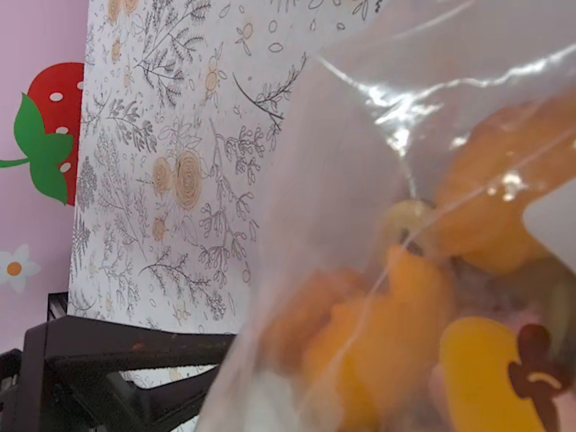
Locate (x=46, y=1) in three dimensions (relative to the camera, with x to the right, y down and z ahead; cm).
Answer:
(-27.4, -22.8, 52.2)

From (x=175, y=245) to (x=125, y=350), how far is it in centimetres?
22.3

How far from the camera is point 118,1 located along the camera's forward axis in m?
0.434

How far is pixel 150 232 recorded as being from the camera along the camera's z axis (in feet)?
1.276

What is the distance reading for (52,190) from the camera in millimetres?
581

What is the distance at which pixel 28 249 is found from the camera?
578 mm

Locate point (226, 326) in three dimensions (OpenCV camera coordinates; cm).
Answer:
(-4.1, 6.6, 30.7)

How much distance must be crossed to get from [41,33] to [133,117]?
22.0 cm

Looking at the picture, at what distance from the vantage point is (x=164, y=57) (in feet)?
1.209

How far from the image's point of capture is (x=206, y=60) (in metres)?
0.324

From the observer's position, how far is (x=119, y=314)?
0.437m

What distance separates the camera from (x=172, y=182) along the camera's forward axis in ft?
1.180

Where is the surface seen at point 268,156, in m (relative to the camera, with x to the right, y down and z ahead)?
(-0.014, -0.030, 0.279)

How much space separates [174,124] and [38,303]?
1.300 feet

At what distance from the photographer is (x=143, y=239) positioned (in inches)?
15.66
